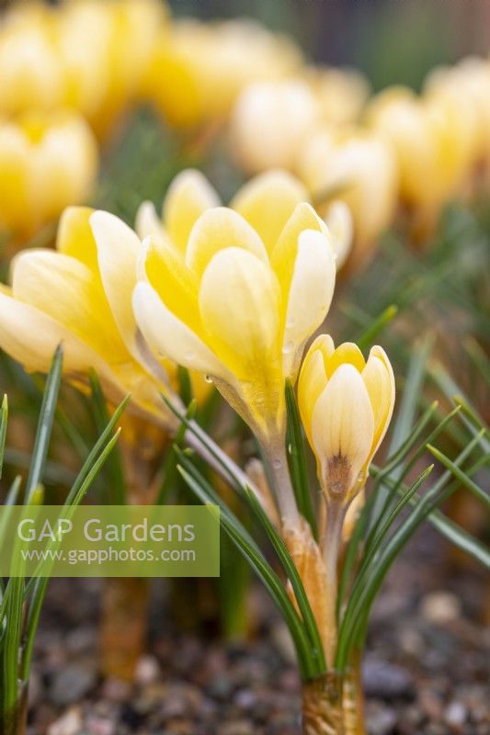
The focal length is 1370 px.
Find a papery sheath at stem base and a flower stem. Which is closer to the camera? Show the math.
Papery sheath at stem base: at (123, 626), depth ≈ 33.1 cm
Flower stem: at (331, 567), depth ≈ 27.0 cm
Comparison: 27.0 < 33.1
Answer: flower stem
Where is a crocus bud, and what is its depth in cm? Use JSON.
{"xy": [344, 412], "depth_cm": 25.2}
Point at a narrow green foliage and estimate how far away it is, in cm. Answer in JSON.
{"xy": [262, 574], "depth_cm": 26.0}
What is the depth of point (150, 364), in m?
0.275
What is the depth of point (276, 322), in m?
0.254
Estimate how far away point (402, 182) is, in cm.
42.8
